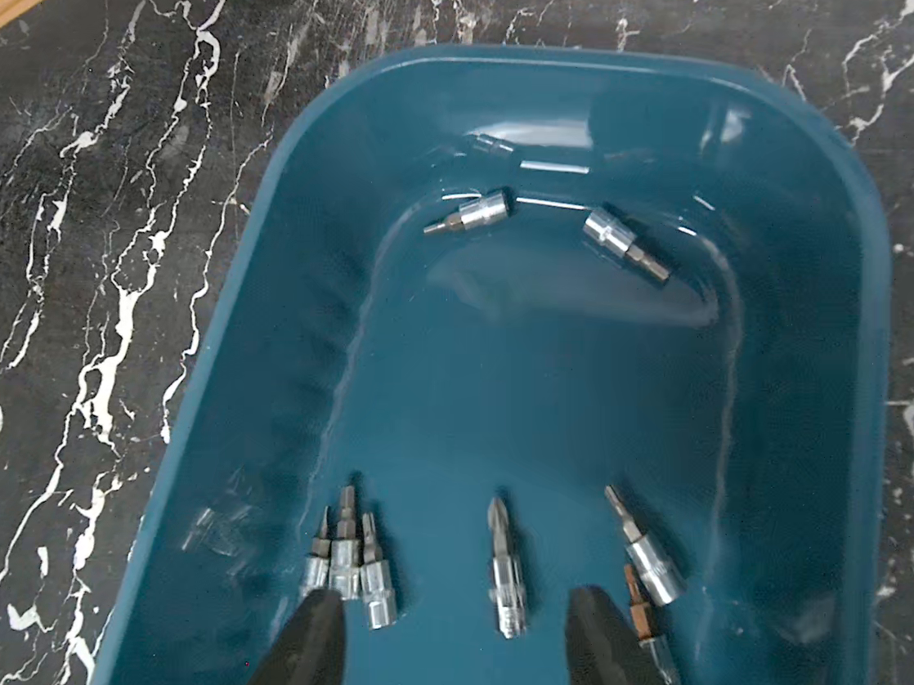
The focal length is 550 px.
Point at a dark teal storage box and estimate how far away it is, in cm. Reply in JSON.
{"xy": [450, 368], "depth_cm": 20.8}
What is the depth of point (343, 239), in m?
0.203
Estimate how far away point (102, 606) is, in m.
0.216
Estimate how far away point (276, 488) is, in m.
0.191
